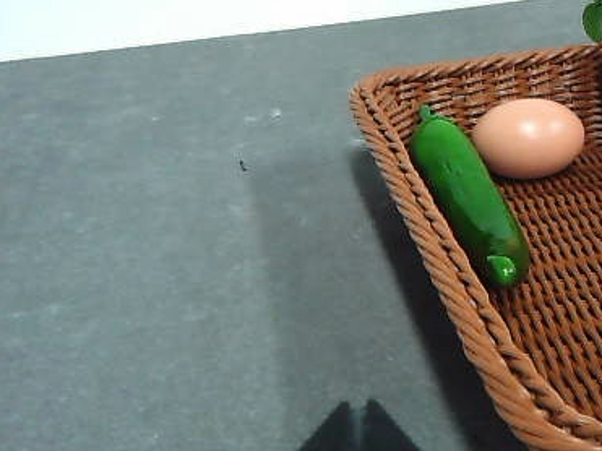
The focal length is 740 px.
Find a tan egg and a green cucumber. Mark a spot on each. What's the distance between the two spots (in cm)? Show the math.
Tan egg: at (533, 137), depth: about 38.7 cm
Green cucumber: at (485, 227), depth: about 32.8 cm
Gap in the image plane: about 6.0 cm
Depth gap = 38.7 - 32.8 = 5.9 cm
Distance = sqrt(gap in the image plane^2 + depth gap^2) = sqrt(6.0^2 + 5.9^2) = 8.4 cm
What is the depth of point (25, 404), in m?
0.306
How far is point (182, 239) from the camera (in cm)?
40.7
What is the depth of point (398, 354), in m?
0.317
